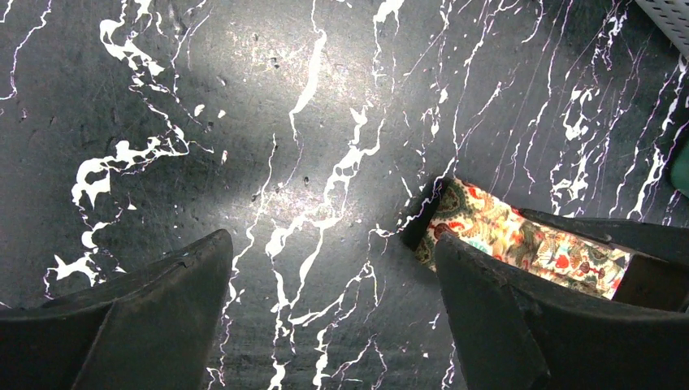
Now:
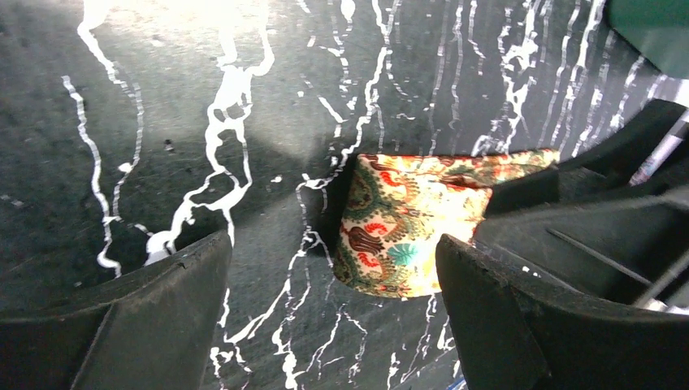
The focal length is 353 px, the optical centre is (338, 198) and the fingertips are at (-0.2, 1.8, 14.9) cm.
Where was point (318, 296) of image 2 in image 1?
[359, 317]
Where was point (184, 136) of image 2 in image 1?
[315, 178]
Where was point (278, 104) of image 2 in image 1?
[374, 174]
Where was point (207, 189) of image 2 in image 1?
[316, 212]
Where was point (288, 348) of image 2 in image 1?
[325, 348]
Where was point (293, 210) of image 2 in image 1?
[362, 245]
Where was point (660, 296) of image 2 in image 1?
out of view
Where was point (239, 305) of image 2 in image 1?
[306, 297]
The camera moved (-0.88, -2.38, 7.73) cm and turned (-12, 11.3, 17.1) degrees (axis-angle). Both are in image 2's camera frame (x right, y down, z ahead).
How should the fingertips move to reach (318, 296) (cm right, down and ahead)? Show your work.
Match in image 1: (359, 317)
Lens distortion: small
With the camera's turn undone = (359, 317) rotated by (12, -11.3, -17.1) degrees = (312, 239)
Parallax in y = 239 - 296 = -57 px
Pixels from centre = 239 - 198 = 41 px
Depth = (focal length * move down - pixels from centre * move ahead) / parallax = (353 * (-2.38) - 41 * 7.73) / (-57) = (-840.14 - 316.93) / (-57) = -1157.07 / (-57) = 20.3 cm
Right of the camera = (x - centre x) * depth / focal length = (318 - 338) * 20.3 / 353 = -1.2 cm
Down from the camera = (y - centre y) * depth / focal length = (296 - 198) * 20.3 / 353 = 5.6 cm
From the fingertips = (right, down, depth) - fingertips = (-1.2, 5.6, 20.3) - (-0.2, 1.8, 14.9) = (-1.0, 3.8, 5.4) cm
Between the fingers? no
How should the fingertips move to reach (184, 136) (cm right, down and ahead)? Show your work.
Match in image 1: (315, 178)
Lens distortion: small
With the camera's turn undone = (315, 178) rotated by (12, -11.3, -17.1) degrees = (225, 120)
Parallax in x = 225 - 184 = 41 px
Pixels from centre = 225 - 338 = -113 px
Depth = (focal length * move right - pixels from centre * move ahead) / parallax = (353 * (-0.88) - (-113) * 7.73) / 41 = (-310.64 - (-873.49)) / 41 = 562.85 / 41 = 13.7 cm
Right of the camera = (x - centre x) * depth / focal length = (184 - 338) * 13.7 / 353 = -6.0 cm
Down from the camera = (y - centre y) * depth / focal length = (136 - 198) * 13.7 / 353 = -2.4 cm
From the fingertips = (right, down, depth) - fingertips = (-6.0, -2.4, 13.7) - (-0.2, 1.8, 14.9) = (-5.8, -4.2, -1.2) cm
Between the fingers? no
